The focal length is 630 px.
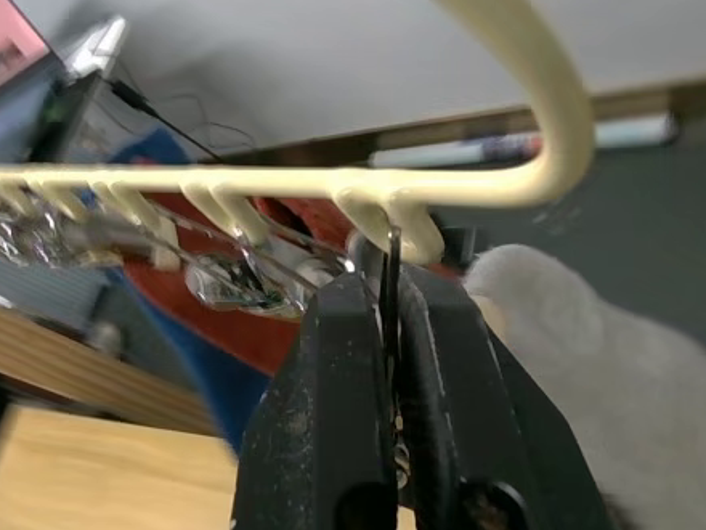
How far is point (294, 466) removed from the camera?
0.062 m

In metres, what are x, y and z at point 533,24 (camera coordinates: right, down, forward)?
(0.020, -0.027, 0.068)

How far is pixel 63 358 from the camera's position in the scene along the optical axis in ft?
1.821

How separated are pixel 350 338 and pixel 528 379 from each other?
21 mm

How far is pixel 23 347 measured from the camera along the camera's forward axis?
1.736ft

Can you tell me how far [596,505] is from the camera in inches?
2.49

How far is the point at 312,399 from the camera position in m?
0.067

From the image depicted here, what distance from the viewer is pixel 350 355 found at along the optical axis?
72 mm

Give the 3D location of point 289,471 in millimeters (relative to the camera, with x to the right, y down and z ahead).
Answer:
(-6, 20, 62)

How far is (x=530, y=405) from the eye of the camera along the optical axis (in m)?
0.070

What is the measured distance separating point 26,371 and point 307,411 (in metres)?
0.550

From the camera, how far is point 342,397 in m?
0.067

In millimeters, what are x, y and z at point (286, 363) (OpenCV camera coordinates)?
(-8, 12, 76)

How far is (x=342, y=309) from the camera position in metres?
0.081
